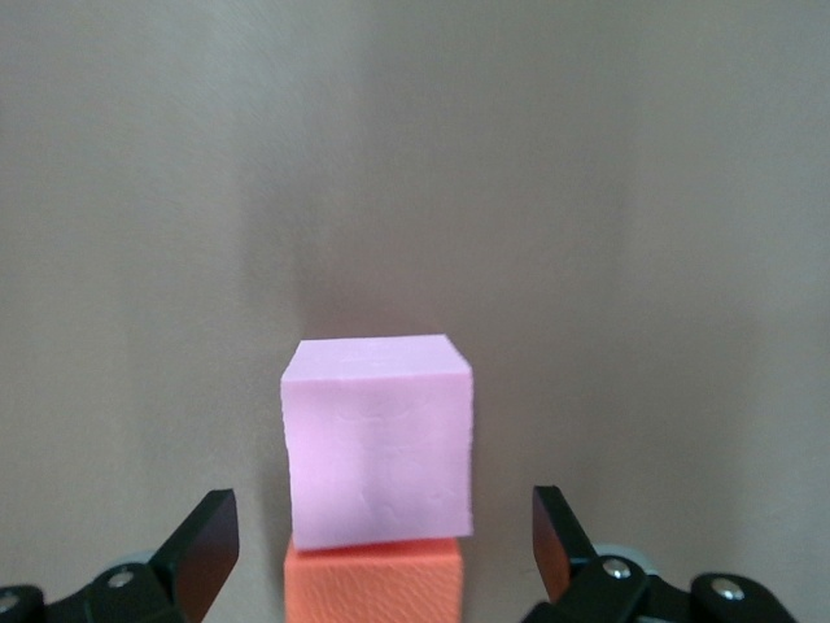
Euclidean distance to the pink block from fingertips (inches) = 1.2
